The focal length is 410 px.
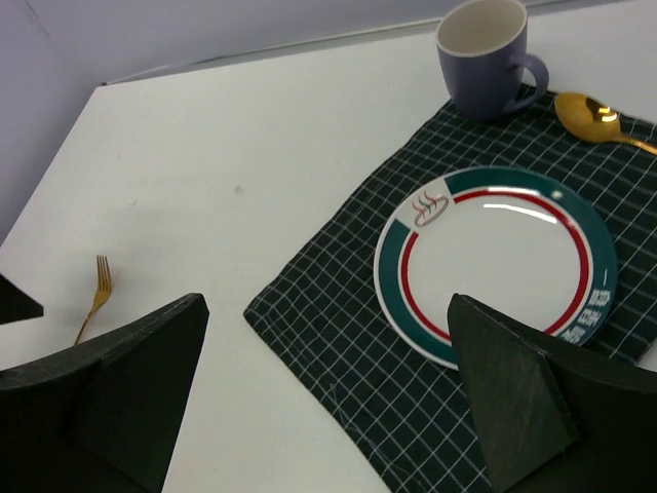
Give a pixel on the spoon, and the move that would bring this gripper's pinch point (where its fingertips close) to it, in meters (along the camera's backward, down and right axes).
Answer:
(590, 115), offset (-0.234, -0.145, 0.255)

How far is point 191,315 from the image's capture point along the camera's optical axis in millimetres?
133

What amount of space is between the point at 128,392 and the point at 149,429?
17mm

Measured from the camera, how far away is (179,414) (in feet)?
0.402

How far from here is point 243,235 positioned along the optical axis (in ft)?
1.648

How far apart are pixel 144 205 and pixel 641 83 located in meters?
0.630

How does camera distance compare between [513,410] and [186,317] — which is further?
[186,317]

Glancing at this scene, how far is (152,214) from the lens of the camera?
23.16 inches

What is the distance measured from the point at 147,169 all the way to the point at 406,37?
0.440m

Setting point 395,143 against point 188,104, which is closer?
point 395,143

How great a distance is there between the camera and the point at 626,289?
0.313 m

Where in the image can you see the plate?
[493,257]

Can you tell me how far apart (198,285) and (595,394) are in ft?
1.550

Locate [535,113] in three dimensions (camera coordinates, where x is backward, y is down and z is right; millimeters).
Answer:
(-424, -139, 223)

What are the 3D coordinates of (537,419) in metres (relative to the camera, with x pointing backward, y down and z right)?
(-0.084, 0.037, 0.044)

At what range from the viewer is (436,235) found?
0.399m

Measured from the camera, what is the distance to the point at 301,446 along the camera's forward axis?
361mm

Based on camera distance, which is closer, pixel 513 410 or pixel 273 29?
pixel 513 410

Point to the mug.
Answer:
(482, 51)

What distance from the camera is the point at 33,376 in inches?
2.84

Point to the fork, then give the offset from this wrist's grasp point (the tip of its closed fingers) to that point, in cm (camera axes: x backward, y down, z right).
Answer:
(94,303), offset (-39.6, 5.9, -31.3)
